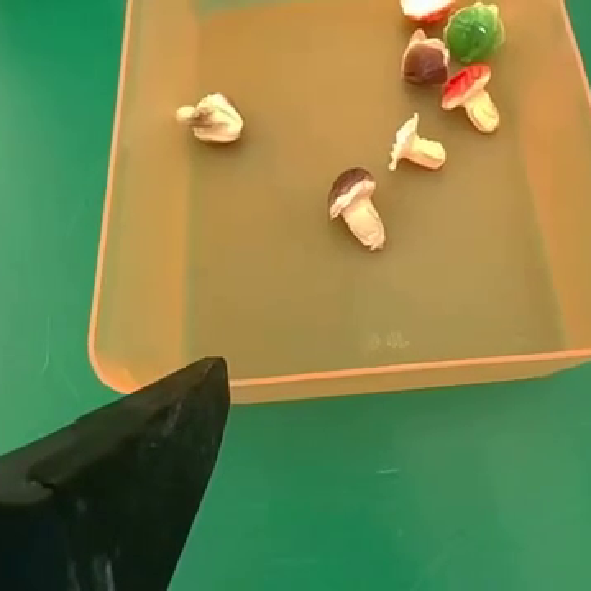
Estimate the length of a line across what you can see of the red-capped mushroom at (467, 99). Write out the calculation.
Physical size ≈ 2.8 cm
Opposite edges: (462, 70), (472, 123)
Apparent size = √((472 − 462)² + (123 − 70)²) = 54 px
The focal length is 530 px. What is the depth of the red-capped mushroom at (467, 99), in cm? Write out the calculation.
Distance = focal length × physical size / apparent size = 530 × 2.8 / 54 = 27.5 cm
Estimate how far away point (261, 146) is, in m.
0.279
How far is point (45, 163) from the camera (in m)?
0.280
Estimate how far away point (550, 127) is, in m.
0.235
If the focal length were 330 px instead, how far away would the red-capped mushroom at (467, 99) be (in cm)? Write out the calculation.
Distance = focal length × physical size / apparent size = 330 × 2.8 / 54 = 17.1 cm
